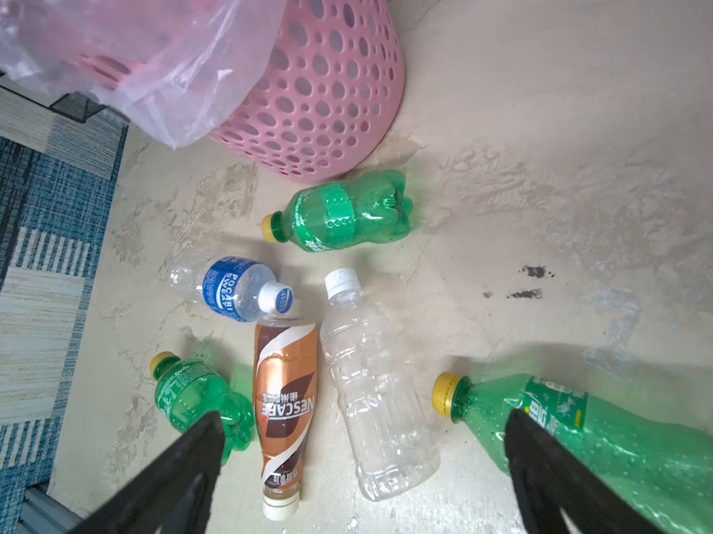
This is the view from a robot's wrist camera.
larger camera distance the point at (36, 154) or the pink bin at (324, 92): the point at (36, 154)
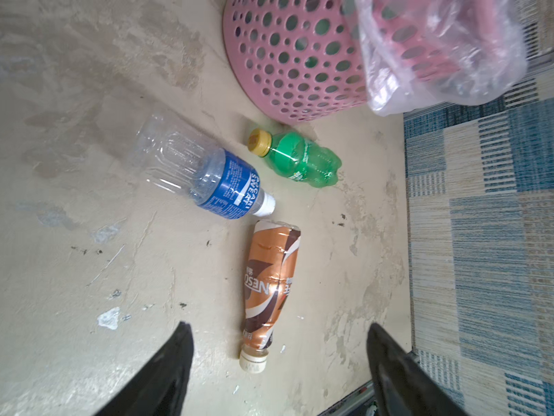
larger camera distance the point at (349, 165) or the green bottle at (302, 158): the point at (349, 165)
